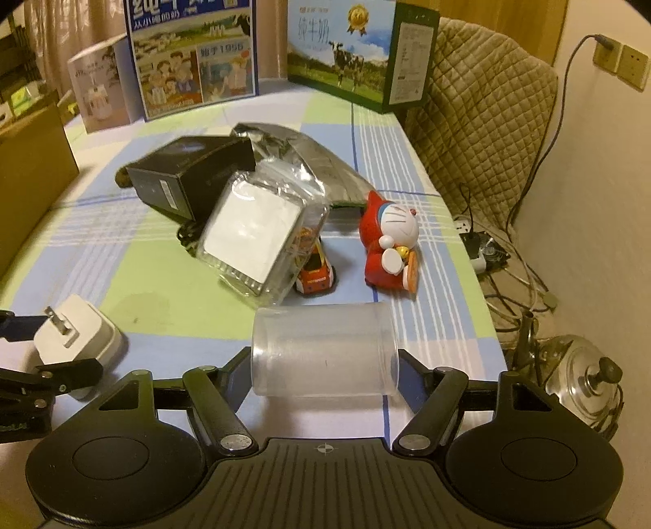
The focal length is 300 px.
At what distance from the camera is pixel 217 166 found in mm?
229

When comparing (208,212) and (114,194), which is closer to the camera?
(208,212)

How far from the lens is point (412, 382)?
10.9 centimetres

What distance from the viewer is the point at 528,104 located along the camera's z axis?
530 mm

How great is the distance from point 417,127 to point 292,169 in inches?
19.22

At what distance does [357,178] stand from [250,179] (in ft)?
0.380

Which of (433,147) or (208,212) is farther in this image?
(433,147)

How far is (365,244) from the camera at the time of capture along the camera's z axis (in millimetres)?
227

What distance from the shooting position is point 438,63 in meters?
0.499

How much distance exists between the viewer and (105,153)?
14.85 inches

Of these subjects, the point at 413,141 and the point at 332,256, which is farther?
the point at 413,141

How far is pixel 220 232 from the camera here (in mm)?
197

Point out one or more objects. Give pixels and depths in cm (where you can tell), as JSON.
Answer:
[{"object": "clear plastic cylinder container", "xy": [323, 349]}, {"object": "small orange toy car", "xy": [315, 268], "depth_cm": 21.3}, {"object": "quilted chair cover", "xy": [480, 114], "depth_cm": 57.4}, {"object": "steel kettle", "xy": [582, 383]}, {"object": "silver foil bag", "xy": [301, 159], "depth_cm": 25.2}]

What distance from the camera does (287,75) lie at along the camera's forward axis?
553 millimetres

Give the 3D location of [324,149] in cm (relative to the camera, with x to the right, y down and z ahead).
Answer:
(-0.1, -12.6, 27.5)

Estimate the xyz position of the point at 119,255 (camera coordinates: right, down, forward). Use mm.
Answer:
(-195, -24, 240)

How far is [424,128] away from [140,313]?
655 mm

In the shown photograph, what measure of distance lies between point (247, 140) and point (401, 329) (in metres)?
0.204
